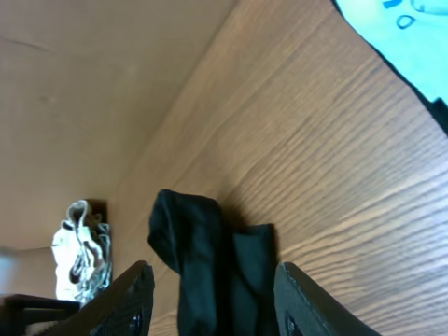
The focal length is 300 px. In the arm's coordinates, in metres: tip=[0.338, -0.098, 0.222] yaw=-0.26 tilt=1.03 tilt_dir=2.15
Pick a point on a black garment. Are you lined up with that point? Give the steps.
Black garment: pixel (222, 260)
Going straight down, the gripper lands at: (440, 244)
Error right in the picture: about -0.229 m
Error up in the picture: about -0.032 m
Picture right, in the arm's axes = (cos(yaw), sin(yaw)) = (cos(-0.26), sin(-0.26)) = (0.966, -0.257)
Picture up, in the arm's axes = (-sin(yaw), cos(yaw)) = (0.257, 0.966)
Move = error right * picture right + error up * picture up = -0.229 * (0.966, -0.257) + (-0.032) * (0.257, 0.966) = (-0.229, 0.028) m
New position = tip + move = (0.338, -0.098) + (-0.229, 0.028) = (0.109, -0.070) m
Distance to move = sqrt((-0.229)^2 + 0.028^2) = 0.231 m
Lined up (within 0.02 m)? 0.231 >= 0.02, so no
